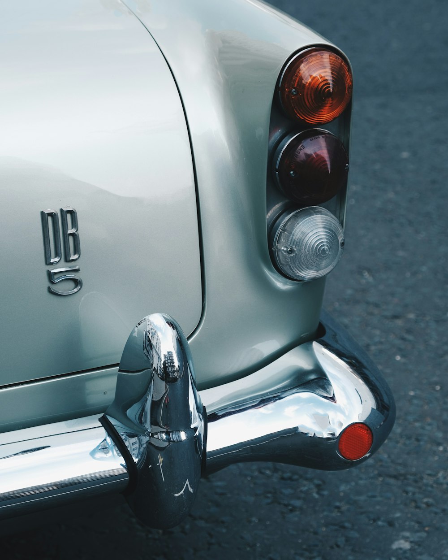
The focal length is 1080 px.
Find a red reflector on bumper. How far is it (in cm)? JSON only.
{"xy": [355, 442], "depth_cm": 106.7}
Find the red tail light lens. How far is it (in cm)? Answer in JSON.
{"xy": [316, 86], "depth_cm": 102.9}
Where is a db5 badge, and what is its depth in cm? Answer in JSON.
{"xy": [57, 247], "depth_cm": 97.5}
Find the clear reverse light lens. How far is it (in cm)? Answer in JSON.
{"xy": [308, 243], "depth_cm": 106.2}
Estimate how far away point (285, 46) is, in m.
1.037
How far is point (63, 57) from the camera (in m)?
1.018
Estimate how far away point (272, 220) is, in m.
1.074
